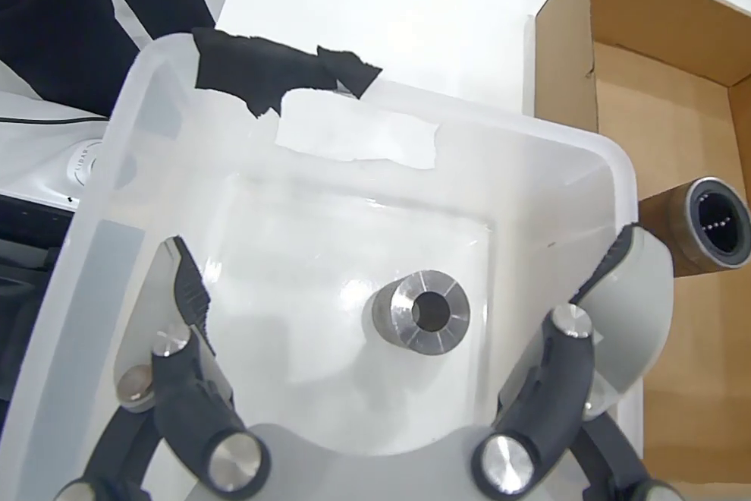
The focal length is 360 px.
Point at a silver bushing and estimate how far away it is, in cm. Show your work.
Location: (422, 321)
Edges: (421, 270), (421, 353)
Size in the image = 353 − 270 = 83 px
Physical size ≈ 3.7 cm
Depth = focal length × physical size / size in the image = 360 × 3.7 / 83 = 16.0 cm
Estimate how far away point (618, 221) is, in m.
0.143
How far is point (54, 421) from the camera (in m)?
0.103
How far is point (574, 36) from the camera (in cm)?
22.8
